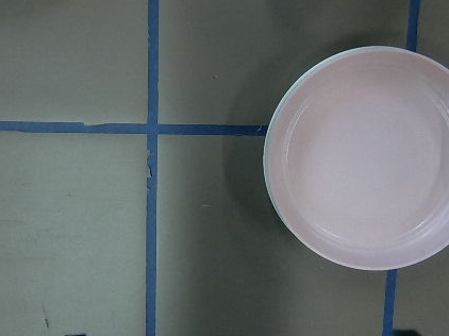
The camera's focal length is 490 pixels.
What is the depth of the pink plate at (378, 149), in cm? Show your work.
Real size ≈ 20.1 cm
Edge pixels: (335, 262), (418, 54)
Size in the image = sqrt((418 - 335)^2 + (262 - 54)^2) = 224 px
Distance = focal length * real size / size in the image = 490 * 20.1 / 224 = 44.0 cm
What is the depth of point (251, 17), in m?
0.456
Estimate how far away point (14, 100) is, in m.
0.459
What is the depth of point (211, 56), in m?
0.460
